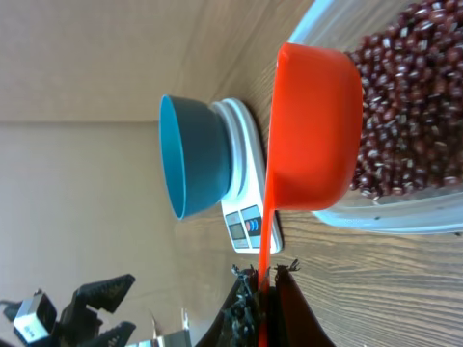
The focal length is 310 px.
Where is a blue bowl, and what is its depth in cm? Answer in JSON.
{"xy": [196, 157], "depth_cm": 35.5}
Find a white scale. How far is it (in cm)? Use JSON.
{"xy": [243, 199], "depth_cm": 41.8}
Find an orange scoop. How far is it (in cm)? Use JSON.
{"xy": [316, 117], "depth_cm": 9.2}
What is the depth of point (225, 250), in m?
0.60
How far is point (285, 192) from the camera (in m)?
0.10
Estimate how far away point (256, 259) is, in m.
0.47
